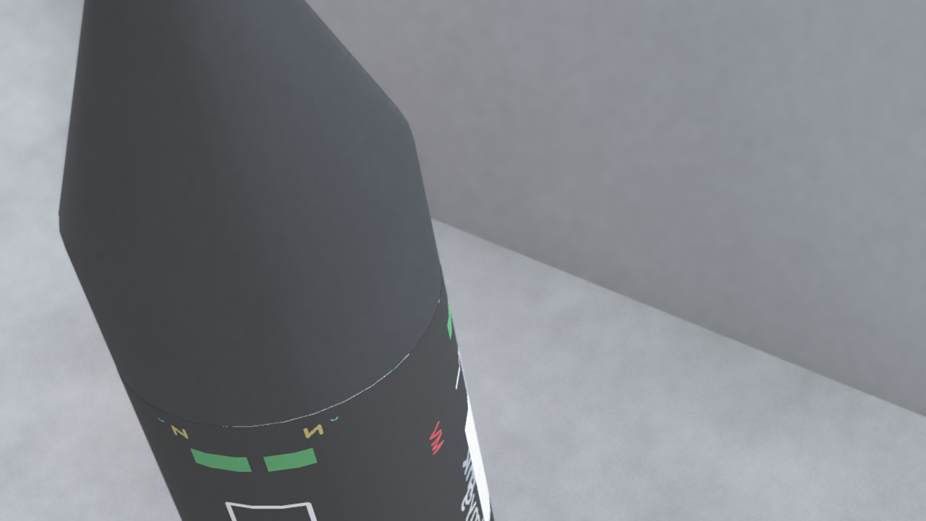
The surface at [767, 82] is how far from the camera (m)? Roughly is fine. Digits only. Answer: 0.43
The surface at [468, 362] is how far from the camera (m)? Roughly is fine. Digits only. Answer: 0.53
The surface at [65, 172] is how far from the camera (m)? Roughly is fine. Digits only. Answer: 0.30
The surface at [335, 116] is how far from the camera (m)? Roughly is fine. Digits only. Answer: 0.29
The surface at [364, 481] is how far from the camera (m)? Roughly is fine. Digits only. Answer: 0.33
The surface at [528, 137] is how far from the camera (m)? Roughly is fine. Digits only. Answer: 0.52
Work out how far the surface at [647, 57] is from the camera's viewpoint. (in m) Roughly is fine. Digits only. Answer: 0.46
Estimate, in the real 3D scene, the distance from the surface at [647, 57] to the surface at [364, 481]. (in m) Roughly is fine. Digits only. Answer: 0.19
